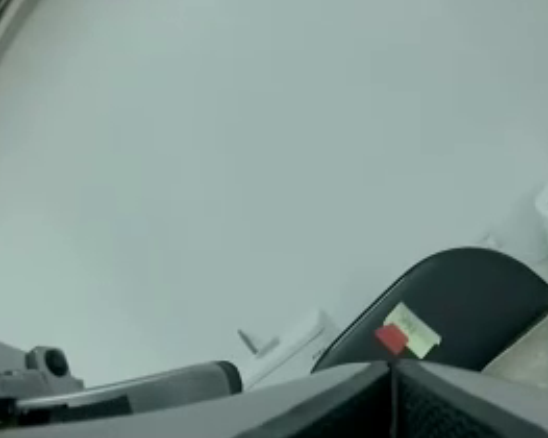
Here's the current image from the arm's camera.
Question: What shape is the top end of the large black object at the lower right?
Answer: Rounded

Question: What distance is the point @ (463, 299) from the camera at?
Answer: About 40.2 centimeters.

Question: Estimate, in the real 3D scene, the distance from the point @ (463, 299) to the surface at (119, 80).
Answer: About 138.0 centimeters.

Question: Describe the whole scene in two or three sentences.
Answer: A large, plain, pale grey-green surface fills most of the view. Along the bottom are grey and black gripper parts, with a black rounded object bearing a red and a pale yellow tag at the lower right. Some white and grey items are partly visible near the lower edge and at the right.

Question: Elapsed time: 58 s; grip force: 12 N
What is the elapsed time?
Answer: 58 s

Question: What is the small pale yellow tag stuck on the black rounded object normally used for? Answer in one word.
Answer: Labelling

